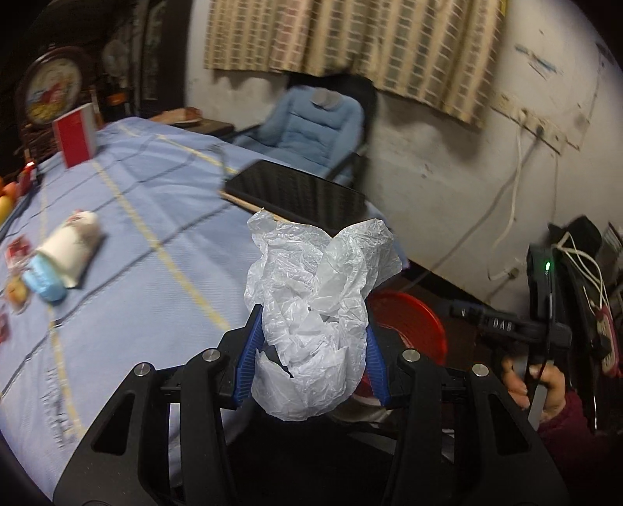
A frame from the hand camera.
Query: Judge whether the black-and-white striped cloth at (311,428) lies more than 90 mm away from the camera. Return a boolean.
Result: Not found.
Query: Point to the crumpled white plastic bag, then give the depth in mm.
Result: (315,311), 113 mm
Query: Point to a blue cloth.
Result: (129,217)
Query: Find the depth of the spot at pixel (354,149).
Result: Approx. 801 mm.
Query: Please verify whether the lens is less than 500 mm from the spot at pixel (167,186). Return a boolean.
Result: True
